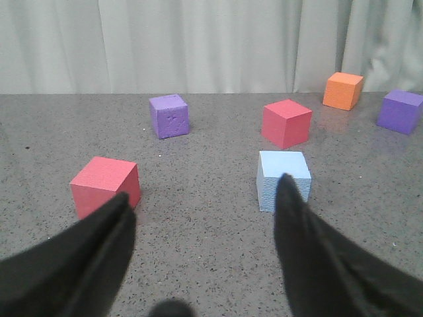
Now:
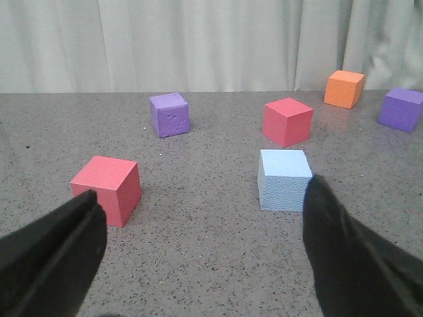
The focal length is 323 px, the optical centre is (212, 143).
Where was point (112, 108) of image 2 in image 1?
[111, 109]
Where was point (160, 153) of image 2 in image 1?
[159, 154]
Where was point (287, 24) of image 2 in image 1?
[287, 26]
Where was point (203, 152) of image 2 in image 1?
[203, 154]
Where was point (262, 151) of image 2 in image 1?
[261, 152]
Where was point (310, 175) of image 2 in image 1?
[308, 176]
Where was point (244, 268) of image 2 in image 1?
[242, 269]
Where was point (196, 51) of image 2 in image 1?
[196, 52]
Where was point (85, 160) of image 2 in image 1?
[85, 161]
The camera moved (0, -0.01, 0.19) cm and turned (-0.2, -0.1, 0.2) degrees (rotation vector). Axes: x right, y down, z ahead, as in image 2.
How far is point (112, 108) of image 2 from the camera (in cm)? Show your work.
Same point in image 1: (111, 109)
Lens distortion: small
With the camera's turn undone = (111, 109) rotated by (0.2, 0.1, -0.2) degrees = (111, 108)
Shift in x = 111 − 112 = -1 px, too small to triangulate
Depth ≈ 70.8 cm
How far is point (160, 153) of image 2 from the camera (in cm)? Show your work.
Same point in image 1: (159, 154)
Lens distortion: small
With the camera's turn undone = (159, 154) rotated by (0.2, 0.1, -0.2) degrees = (160, 153)
Shift in x = 160 − 160 = 0 px, too small to triangulate
Depth ≈ 55.5 cm
